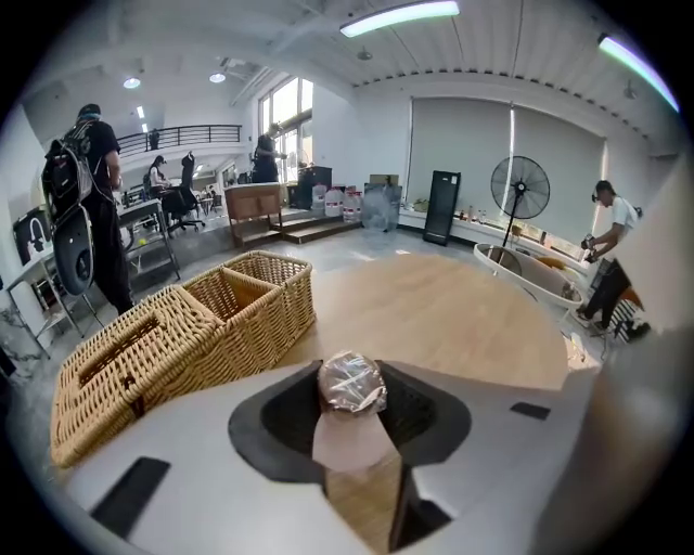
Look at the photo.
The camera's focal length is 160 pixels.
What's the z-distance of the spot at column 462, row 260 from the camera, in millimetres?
1843 mm from the camera.

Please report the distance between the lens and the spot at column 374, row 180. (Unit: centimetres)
303.5 cm, roughly.

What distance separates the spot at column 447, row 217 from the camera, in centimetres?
Estimated at 208.8 cm.

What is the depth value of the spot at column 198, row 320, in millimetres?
Approximately 110 mm.

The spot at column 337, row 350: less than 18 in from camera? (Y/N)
Y.

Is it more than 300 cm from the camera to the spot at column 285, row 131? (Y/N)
Y.

